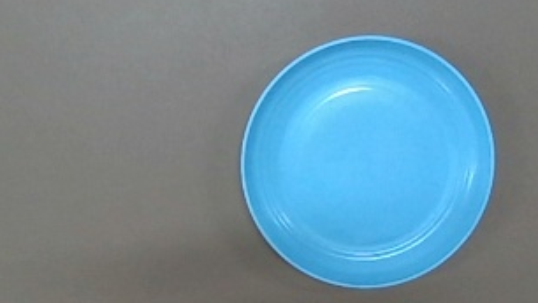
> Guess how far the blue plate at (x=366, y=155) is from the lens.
The blue plate at (x=366, y=155) sits about 54.6 centimeters away.
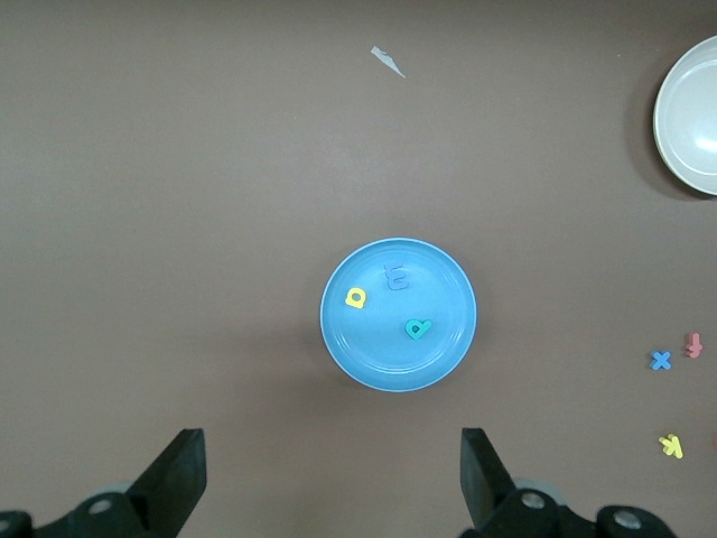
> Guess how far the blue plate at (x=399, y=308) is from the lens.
The blue plate at (x=399, y=308) sits about 56.6 centimeters away.
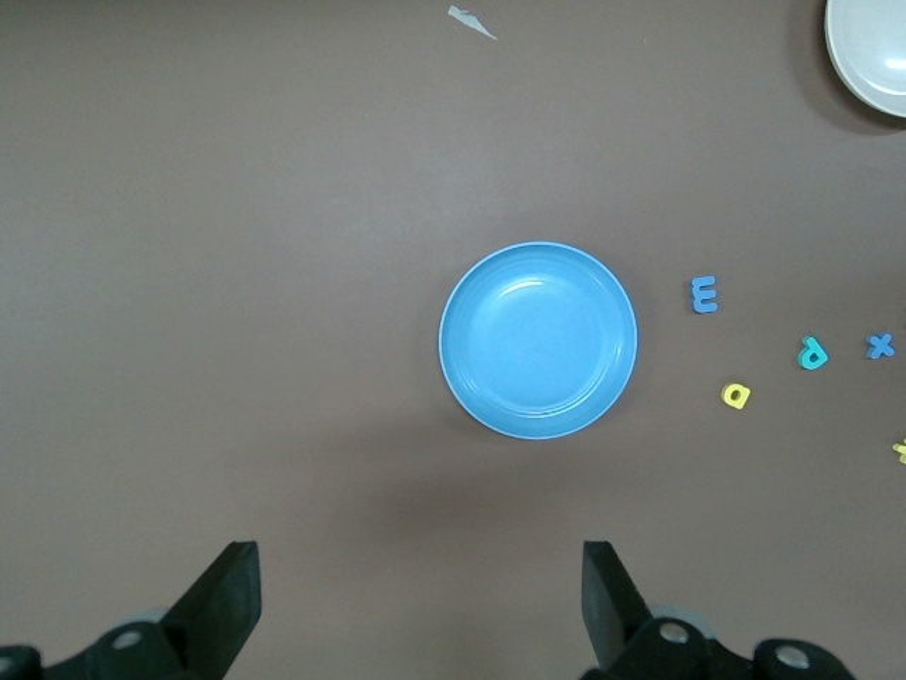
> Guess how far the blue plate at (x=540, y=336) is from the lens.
The blue plate at (x=540, y=336) sits about 56.2 centimeters away.
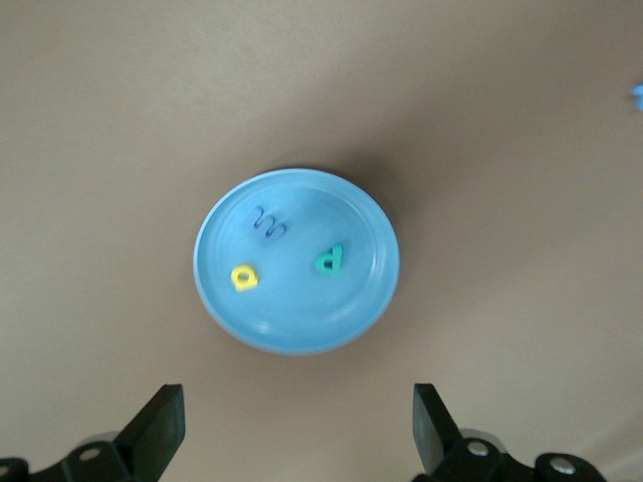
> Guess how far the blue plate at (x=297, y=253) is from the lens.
The blue plate at (x=297, y=253) sits about 39.3 centimeters away.
